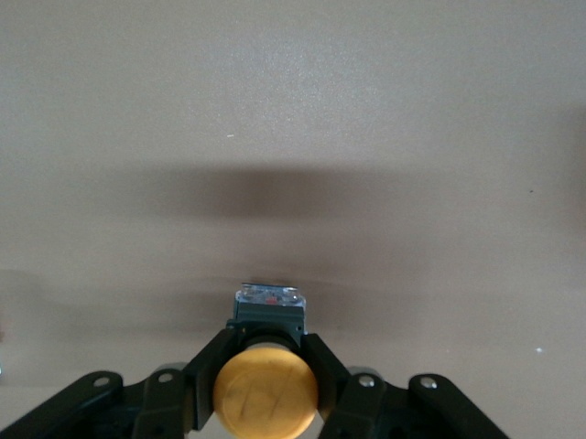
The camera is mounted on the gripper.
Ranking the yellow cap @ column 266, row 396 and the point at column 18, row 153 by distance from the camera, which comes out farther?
My answer is the point at column 18, row 153.
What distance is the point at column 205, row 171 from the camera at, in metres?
About 0.202 m from the camera.
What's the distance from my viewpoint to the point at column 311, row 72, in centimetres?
It's 19.1 cm away.
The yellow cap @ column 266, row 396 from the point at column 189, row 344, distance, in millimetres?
The distance is about 117 mm.
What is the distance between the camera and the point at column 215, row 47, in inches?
Depth: 7.4 in.
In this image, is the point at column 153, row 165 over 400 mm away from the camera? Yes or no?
no
